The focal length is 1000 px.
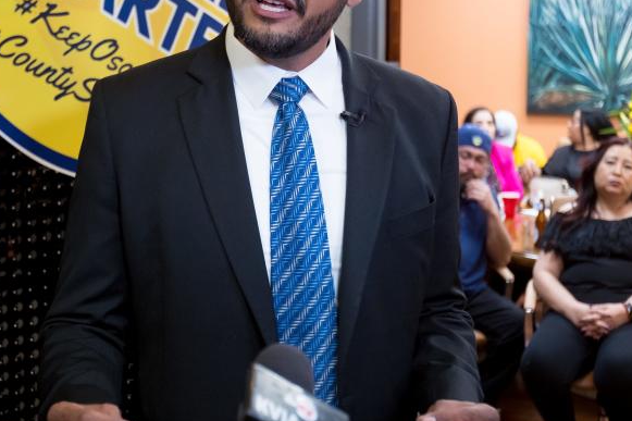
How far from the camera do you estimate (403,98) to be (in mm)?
1597

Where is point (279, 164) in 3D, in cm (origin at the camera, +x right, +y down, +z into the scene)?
(-5, -7, 145)

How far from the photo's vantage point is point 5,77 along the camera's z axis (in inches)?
71.1

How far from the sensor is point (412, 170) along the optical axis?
5.01 feet

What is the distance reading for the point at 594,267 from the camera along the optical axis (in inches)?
157

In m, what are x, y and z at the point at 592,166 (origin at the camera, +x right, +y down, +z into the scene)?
(1.13, -0.18, 4.05)

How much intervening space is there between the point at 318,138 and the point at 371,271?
0.22 m

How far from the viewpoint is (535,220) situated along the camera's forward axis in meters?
5.00

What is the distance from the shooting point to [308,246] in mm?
1427

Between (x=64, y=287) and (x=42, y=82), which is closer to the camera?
(x=64, y=287)

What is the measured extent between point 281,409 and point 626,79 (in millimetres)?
8911

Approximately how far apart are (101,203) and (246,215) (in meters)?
0.21

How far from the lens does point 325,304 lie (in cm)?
143

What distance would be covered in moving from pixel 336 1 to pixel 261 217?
35 cm

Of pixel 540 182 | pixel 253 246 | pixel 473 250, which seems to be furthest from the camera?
pixel 540 182

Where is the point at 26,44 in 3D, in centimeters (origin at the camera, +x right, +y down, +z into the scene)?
(-52, -30, 181)

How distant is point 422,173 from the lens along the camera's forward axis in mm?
1545

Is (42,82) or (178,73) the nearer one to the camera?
(178,73)

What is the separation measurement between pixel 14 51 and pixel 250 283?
720mm

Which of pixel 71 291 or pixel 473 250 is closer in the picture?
pixel 71 291

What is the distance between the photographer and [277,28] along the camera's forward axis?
1443 mm

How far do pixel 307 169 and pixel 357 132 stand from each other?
0.36 feet

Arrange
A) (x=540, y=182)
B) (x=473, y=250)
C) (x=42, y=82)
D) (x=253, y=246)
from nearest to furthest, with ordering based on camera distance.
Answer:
(x=253, y=246)
(x=42, y=82)
(x=473, y=250)
(x=540, y=182)
